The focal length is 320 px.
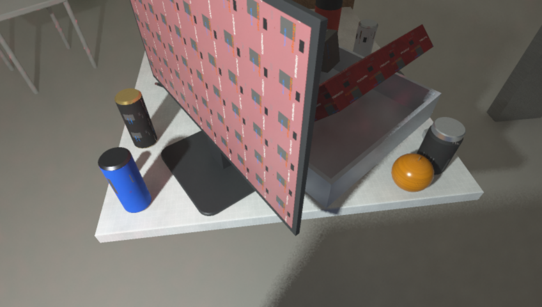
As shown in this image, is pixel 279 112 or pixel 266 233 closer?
pixel 279 112

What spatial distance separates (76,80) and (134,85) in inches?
15.21

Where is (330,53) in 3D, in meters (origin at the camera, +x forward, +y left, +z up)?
(0.818, -0.153, 0.256)

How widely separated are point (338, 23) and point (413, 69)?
4.665ft

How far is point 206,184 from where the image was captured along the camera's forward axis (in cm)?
64.9

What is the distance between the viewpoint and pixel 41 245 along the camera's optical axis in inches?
49.59

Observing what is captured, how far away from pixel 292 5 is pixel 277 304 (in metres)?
1.066

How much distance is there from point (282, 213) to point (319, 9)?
65.6 cm

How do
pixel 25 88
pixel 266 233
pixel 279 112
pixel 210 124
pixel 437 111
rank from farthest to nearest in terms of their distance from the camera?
pixel 25 88, pixel 437 111, pixel 266 233, pixel 210 124, pixel 279 112

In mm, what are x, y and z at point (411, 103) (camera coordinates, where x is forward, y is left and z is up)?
(815, -360, 126)

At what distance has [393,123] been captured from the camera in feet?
2.586

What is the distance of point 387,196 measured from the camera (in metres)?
0.641

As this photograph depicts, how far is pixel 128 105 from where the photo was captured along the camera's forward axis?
2.093 ft

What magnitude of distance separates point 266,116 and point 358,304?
97.2 cm

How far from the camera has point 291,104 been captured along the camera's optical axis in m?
0.328

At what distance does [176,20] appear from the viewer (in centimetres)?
48.5

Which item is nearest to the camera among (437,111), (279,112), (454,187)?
(279,112)

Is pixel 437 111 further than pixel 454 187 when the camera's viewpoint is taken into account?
Yes

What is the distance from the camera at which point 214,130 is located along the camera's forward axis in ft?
1.883

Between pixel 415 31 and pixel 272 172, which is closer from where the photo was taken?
pixel 272 172

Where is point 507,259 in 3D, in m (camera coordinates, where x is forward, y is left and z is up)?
(1.221, -0.906, -0.407)

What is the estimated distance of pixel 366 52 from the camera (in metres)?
0.909

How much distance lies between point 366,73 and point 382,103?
286mm
